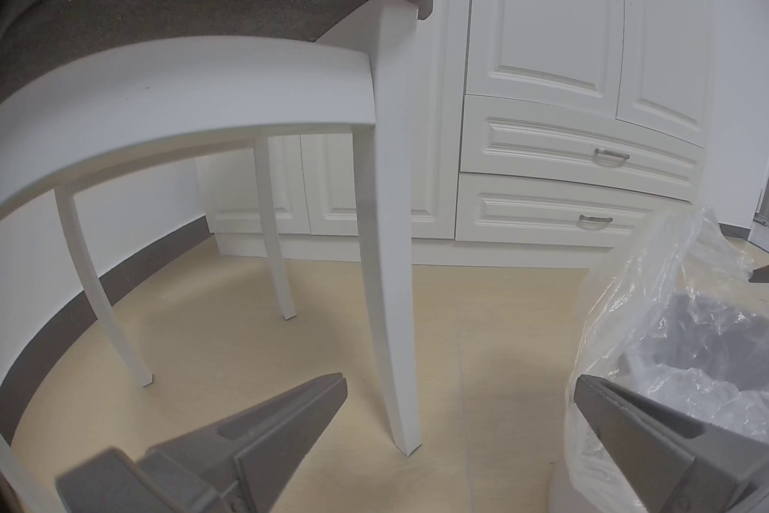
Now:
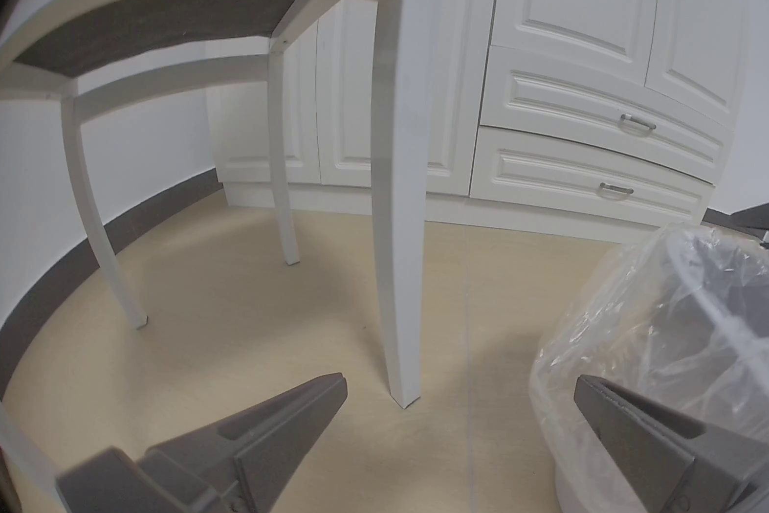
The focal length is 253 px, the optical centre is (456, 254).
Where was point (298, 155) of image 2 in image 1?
[287, 207]
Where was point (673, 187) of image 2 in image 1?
[651, 210]
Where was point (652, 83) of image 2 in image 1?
[623, 115]
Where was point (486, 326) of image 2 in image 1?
[478, 370]
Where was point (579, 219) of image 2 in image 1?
[562, 251]
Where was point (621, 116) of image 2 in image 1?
[595, 150]
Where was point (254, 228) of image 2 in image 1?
[249, 280]
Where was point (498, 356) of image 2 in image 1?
[491, 399]
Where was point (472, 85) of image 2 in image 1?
[450, 134]
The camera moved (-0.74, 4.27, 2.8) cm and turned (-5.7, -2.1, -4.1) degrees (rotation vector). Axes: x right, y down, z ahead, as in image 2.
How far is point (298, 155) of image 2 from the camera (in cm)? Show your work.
Match in image 1: (287, 207)
Lens distortion: too large to triangulate
Depth by eye ≈ 58.4 cm
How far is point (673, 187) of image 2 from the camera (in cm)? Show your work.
Match in image 1: (651, 210)
Lens distortion: too large to triangulate
Depth by eye ≈ 59.8 cm
